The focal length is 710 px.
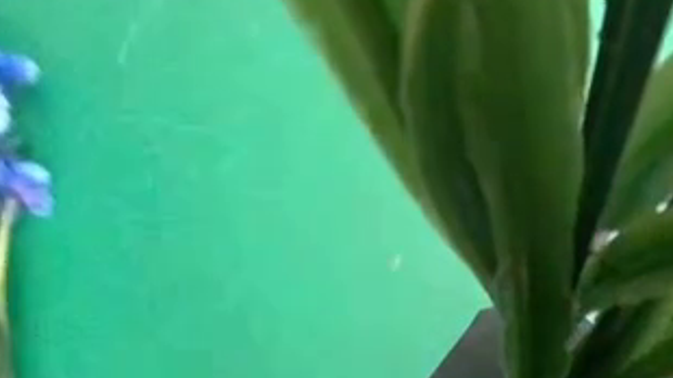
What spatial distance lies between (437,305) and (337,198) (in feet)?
0.248

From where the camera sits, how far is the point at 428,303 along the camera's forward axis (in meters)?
0.338

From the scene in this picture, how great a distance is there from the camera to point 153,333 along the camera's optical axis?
14.67 inches

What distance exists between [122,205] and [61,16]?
0.123 metres

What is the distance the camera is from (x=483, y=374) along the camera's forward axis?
78 mm

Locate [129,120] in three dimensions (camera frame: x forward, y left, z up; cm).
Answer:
(40.9, 10.9, 3.7)

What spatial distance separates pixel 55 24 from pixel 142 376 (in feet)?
0.687

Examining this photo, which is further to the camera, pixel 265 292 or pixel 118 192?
pixel 118 192

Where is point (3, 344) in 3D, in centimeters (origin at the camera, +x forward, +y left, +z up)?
(38.5, 16.5, -7.9)

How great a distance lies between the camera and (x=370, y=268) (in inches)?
13.82

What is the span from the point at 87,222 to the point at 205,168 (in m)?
0.069

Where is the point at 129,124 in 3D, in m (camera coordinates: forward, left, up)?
(0.409, 0.109, 0.034)

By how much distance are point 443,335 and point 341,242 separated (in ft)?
0.230

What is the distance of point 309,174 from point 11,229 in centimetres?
16.4

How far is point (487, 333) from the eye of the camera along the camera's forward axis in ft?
0.299

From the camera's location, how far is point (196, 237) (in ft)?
1.247

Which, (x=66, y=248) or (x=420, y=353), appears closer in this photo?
(x=420, y=353)

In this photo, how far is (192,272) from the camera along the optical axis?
1.232 feet

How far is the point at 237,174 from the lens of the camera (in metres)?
0.384

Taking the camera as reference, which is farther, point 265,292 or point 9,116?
point 9,116

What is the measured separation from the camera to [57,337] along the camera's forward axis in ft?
1.266
